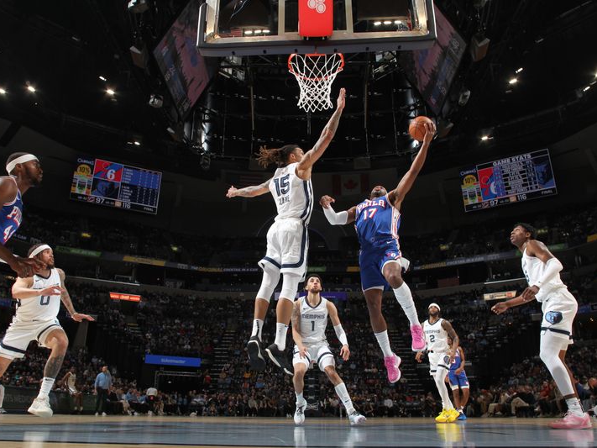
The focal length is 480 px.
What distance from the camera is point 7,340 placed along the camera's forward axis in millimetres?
6055

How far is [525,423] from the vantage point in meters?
7.27

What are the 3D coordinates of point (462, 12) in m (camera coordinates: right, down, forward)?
(4.83, -6.24, 14.27)

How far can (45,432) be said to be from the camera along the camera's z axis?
394 centimetres

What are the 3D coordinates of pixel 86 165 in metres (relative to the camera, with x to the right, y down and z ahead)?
(-12.66, -3.51, 28.89)

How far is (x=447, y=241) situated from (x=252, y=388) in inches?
730

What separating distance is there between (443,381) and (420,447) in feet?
23.4

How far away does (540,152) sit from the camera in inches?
1105

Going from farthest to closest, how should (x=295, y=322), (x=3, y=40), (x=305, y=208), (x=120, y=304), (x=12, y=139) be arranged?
1. (x=120, y=304)
2. (x=12, y=139)
3. (x=3, y=40)
4. (x=295, y=322)
5. (x=305, y=208)

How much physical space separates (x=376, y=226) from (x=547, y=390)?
12699 millimetres

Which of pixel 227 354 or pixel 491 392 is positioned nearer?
pixel 491 392

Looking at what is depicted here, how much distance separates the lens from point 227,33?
772cm

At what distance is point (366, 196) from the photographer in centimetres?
3391

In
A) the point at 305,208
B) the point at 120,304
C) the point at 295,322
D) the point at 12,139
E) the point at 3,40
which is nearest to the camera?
the point at 305,208

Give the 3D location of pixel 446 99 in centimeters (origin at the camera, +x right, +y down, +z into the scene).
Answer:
(536, -451, 1754)

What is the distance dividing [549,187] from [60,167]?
2973cm

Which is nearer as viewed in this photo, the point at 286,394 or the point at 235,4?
the point at 235,4

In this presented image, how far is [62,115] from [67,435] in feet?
84.4

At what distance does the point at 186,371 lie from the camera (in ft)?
92.2

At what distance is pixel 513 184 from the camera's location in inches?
1126

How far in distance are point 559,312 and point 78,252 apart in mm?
29471

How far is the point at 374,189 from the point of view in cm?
709
